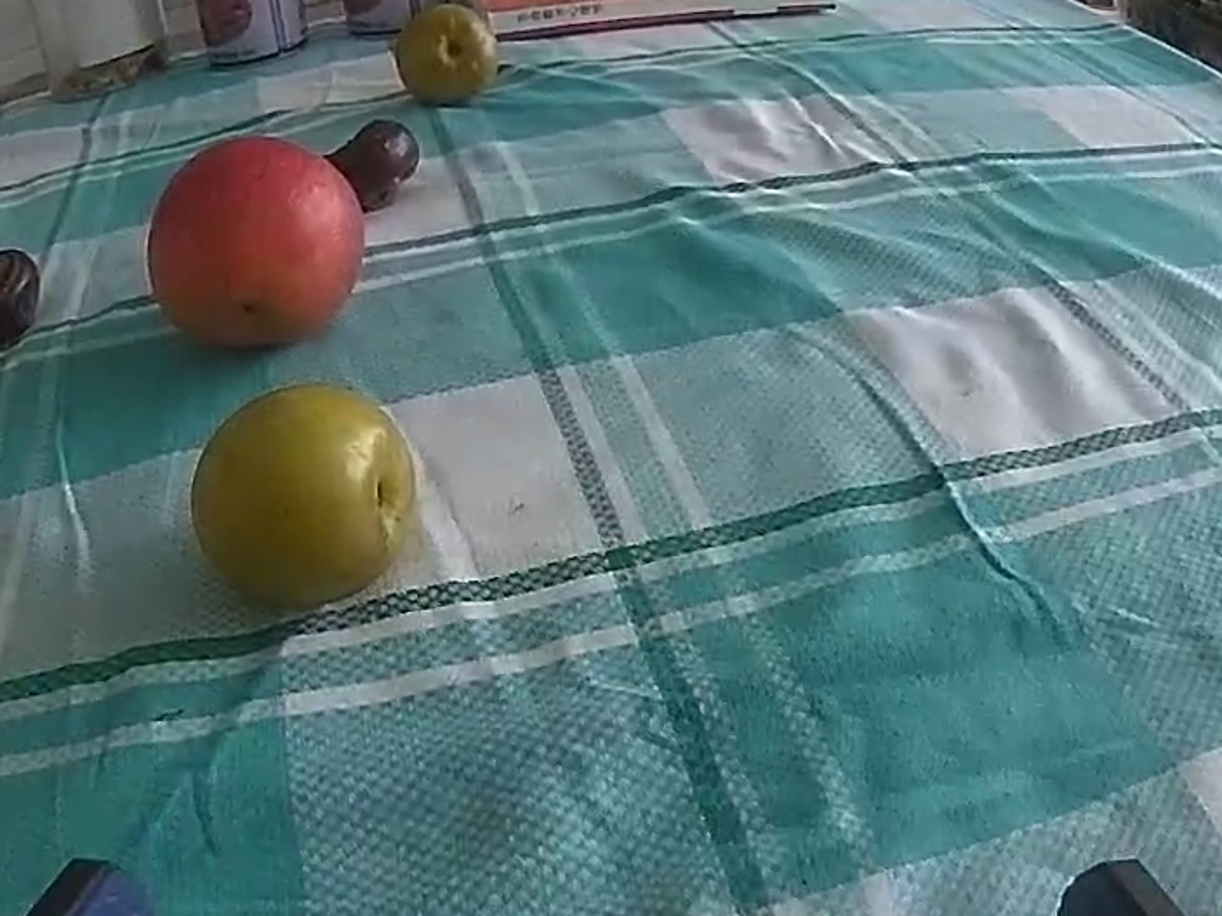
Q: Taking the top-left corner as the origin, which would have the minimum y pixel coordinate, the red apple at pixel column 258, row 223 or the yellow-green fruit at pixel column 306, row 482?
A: the red apple
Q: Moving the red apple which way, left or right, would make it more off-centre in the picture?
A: left
